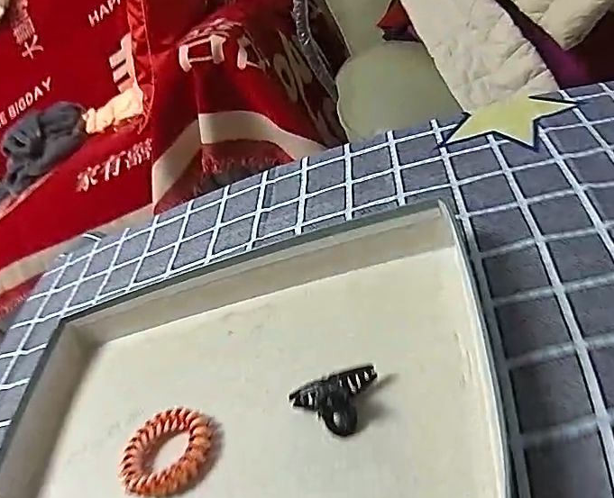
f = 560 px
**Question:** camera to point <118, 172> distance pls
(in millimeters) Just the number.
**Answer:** 1111

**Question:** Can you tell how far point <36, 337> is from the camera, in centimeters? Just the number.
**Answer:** 46.0

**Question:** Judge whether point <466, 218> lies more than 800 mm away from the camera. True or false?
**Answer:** False.

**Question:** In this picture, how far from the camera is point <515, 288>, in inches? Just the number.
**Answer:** 11.1

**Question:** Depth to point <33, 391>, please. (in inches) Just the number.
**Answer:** 13.3

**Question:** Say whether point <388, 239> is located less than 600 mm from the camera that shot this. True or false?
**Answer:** True.

